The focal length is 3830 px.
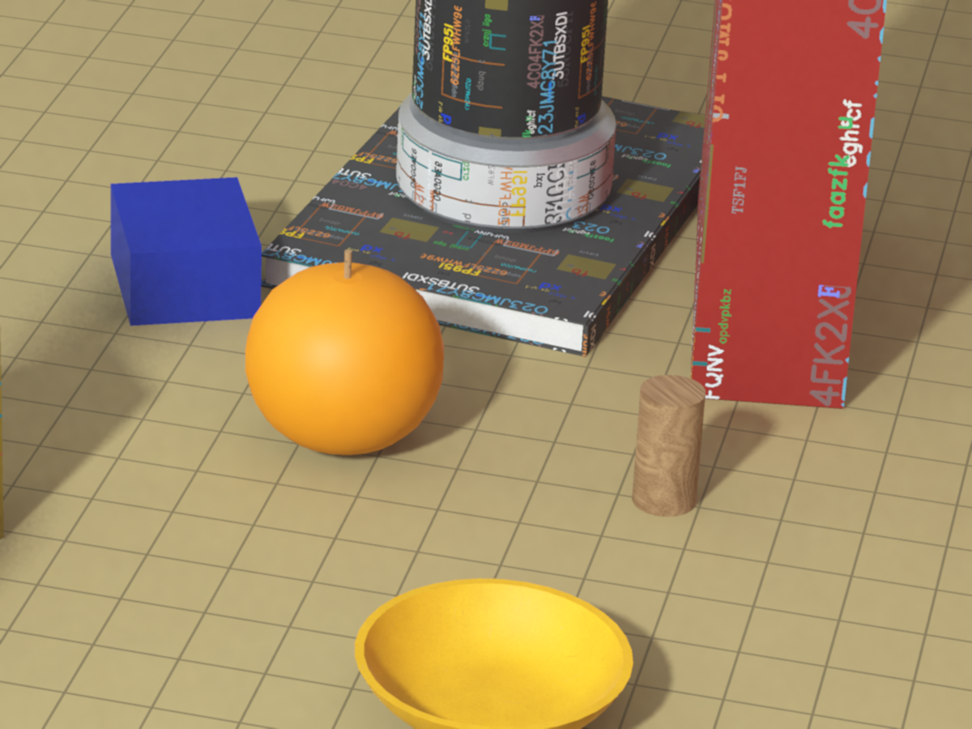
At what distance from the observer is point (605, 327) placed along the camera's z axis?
4.731ft

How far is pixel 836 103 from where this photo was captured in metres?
1.339

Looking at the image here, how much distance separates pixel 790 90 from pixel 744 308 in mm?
88

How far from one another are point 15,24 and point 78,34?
0.029 m

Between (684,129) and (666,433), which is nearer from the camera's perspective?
(666,433)

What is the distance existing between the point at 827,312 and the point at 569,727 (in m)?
0.259

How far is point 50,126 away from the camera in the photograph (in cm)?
157.5

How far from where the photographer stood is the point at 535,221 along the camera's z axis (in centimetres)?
147.4

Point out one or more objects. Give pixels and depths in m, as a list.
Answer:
- bowl [492,657]: 1.236 m
- cylinder [668,445]: 1.312 m

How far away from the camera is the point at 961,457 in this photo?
1.372 meters

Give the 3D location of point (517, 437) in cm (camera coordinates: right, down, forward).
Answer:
(1.1, 2.6, 136.9)

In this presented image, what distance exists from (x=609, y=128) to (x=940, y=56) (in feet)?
0.808

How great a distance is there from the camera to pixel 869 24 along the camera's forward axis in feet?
4.344

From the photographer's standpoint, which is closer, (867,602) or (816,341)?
(867,602)

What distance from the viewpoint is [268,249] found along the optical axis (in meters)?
1.458

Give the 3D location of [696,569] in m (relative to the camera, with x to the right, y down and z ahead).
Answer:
(0.071, 0.069, 1.297)

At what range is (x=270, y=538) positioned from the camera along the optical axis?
1302 millimetres

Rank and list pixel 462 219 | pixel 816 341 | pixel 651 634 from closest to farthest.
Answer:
1. pixel 651 634
2. pixel 816 341
3. pixel 462 219
